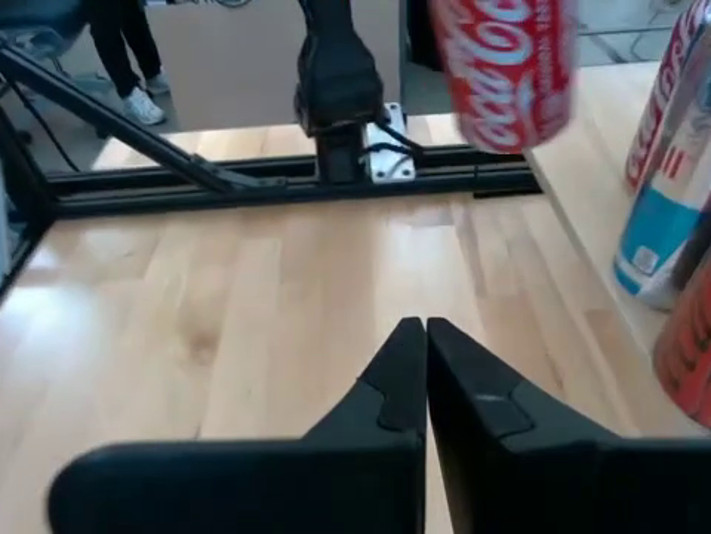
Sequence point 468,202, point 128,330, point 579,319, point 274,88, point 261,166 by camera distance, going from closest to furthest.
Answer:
point 579,319
point 128,330
point 468,202
point 261,166
point 274,88

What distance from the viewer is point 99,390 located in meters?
0.413

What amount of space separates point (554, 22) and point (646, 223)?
0.103m

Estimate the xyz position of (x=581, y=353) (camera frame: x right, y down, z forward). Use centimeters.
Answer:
(19.1, 7.3, 39.7)

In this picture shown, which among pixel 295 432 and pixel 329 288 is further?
pixel 329 288

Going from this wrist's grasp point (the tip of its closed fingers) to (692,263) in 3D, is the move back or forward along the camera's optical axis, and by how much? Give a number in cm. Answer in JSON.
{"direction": "forward", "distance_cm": 11.0}

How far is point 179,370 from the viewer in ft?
1.379

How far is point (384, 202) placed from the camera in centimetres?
56.8

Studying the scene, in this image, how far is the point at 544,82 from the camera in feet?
0.723

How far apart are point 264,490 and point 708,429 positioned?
8.81 inches

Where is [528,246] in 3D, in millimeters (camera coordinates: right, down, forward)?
(180, -21, 494)

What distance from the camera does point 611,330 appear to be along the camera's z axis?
1.350ft

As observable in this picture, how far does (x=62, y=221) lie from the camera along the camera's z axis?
0.590 metres

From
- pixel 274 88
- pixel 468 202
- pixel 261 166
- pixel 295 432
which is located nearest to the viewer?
pixel 295 432

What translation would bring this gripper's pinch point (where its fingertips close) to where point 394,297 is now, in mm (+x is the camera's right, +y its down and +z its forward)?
(22, 10, 352)

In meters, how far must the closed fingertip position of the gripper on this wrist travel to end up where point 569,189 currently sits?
0.260

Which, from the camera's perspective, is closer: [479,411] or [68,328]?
[479,411]

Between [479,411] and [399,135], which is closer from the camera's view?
[479,411]

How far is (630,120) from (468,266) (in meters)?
0.190

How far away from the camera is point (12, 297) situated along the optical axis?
19.78 inches

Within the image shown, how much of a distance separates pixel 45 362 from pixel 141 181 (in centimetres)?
25.0

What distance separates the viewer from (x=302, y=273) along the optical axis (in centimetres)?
49.2

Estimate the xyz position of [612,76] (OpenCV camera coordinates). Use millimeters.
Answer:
(243, -180, 443)

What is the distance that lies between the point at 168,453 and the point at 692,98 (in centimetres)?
22.4

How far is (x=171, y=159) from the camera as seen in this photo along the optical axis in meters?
0.537

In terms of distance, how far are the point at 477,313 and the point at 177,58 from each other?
1690mm

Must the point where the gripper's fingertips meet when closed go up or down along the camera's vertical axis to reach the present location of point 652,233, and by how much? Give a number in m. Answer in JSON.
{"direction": "up", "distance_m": 0.035}
